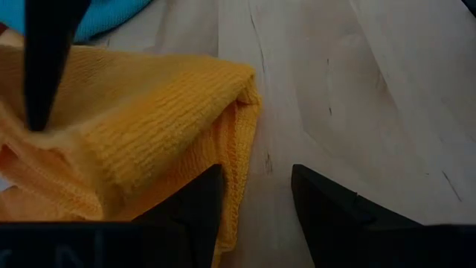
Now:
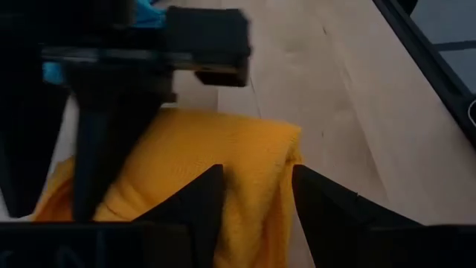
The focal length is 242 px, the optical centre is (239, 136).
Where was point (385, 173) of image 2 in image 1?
[400, 95]
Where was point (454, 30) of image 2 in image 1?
out of view
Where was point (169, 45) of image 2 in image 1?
moved
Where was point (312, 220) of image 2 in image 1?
on the gripper
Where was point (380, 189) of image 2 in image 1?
[393, 111]
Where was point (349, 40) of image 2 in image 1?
out of view
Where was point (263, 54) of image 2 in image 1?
out of view
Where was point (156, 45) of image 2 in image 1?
moved
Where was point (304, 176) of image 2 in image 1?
on the gripper
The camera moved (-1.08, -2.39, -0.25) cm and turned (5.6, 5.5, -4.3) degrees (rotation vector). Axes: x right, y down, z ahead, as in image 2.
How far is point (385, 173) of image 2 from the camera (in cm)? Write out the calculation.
In image 1: (400, 95)
Lens distortion: small
Corrected for the turn = (400, 95) rotated by (-5.6, -5.5, 4.3) degrees = (369, 131)
Shift in y = 131 - 173 = -42 px
Pixels from centre = 131 - 136 = -5 px
Depth = (focal length * move down - pixels from centre * move ahead) / shift = (242 * (-2.39) - (-5) * (-0.25)) / (-42) = (-578.38 - 1.25) / (-42) = -579.63 / (-42) = 13.8 cm
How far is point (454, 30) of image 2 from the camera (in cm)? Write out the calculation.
In image 1: out of view, so can't triangulate
Estimated depth ≈ 138.8 cm
